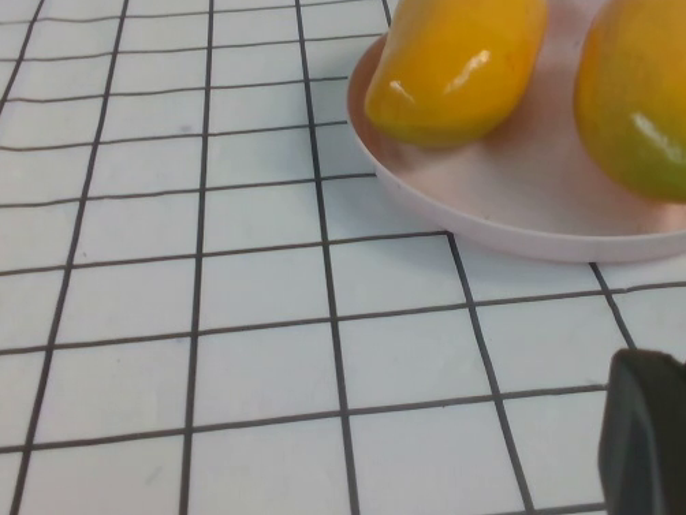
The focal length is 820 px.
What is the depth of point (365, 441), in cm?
25.0
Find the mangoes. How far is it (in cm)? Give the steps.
Location: (457, 49)
Endpoints: (391, 26), (530, 75)
Size in pixels = √((530 − 391)² + (75 − 26)²) = 147 px
Physical size ≈ 6.0 cm
Depth = focal length × physical size / size in pixels = 820 × 6.0 / 147 = 33.5 cm
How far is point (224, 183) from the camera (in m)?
0.346
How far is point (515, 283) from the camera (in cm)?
29.5
